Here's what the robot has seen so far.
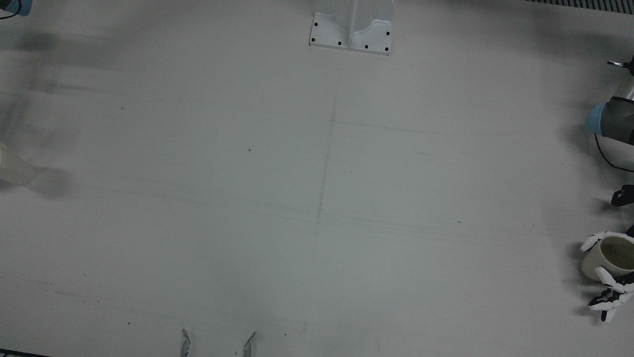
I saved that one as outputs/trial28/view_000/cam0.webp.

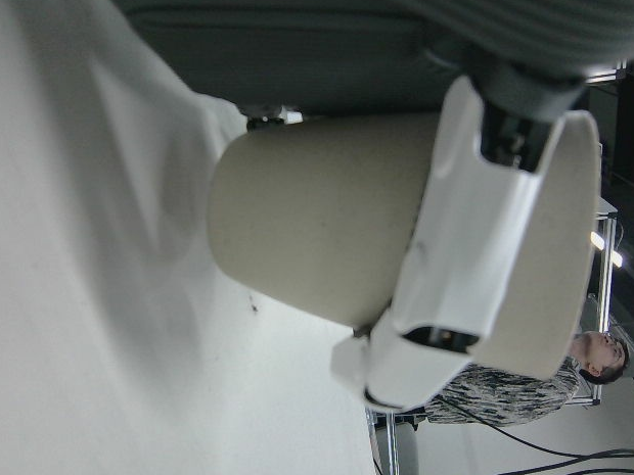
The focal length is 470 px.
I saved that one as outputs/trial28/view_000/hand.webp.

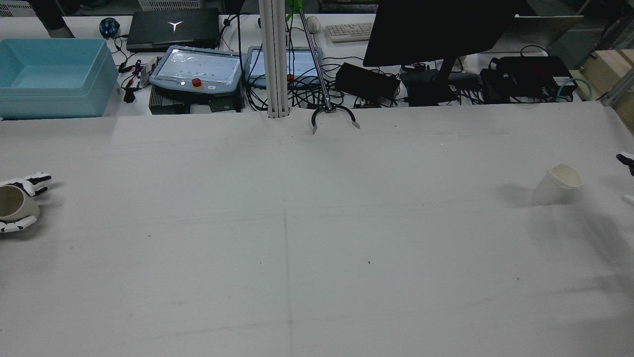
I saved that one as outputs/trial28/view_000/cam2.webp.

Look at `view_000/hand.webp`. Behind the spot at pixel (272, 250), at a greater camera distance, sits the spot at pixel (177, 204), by 4.3 centimetres.
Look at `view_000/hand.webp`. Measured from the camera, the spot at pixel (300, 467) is 28.1 centimetres away.
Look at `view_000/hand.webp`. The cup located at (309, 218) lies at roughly 11.3 centimetres from the camera.
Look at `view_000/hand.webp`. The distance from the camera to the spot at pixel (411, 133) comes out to 10.7 centimetres.
